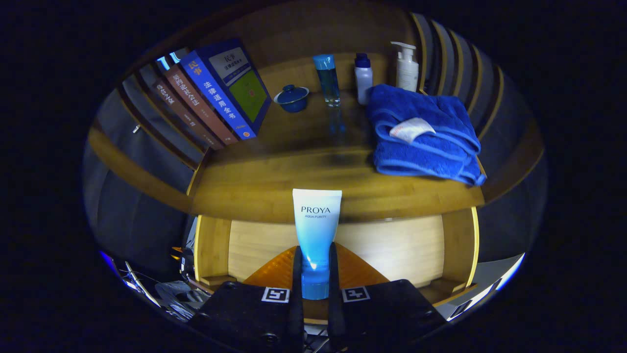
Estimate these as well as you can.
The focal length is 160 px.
For this image, determine the depth of the desk at (274, 191).
=> 229 millimeters
Tell me which of point (194, 104) and the white label at (411, 129) is more distant from the lens.
=> point (194, 104)
Range to the open drawer at (392, 247)?
=> 250 millimeters
closer to camera: point (254, 159) or point (303, 237)?
=> point (303, 237)
What's farther from the viewpoint: point (226, 153) or point (406, 88)?
=> point (226, 153)
